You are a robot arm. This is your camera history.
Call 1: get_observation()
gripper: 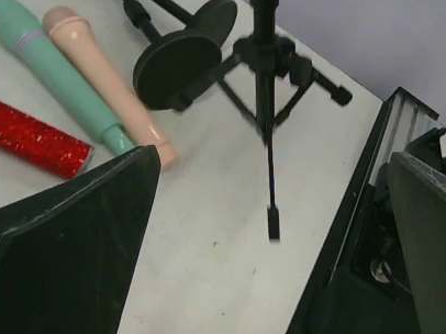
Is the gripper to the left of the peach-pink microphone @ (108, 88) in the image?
No
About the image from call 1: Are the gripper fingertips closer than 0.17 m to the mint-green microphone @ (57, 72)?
No
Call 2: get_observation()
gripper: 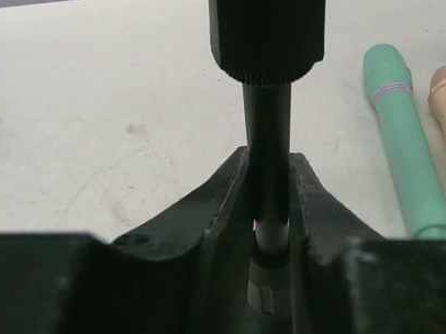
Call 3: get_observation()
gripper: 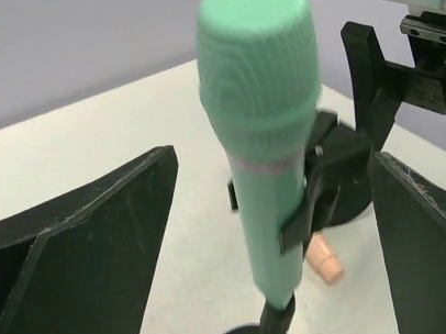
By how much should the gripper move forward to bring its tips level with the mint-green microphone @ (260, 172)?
0.007 m
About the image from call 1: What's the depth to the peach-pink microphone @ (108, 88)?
0.474 m
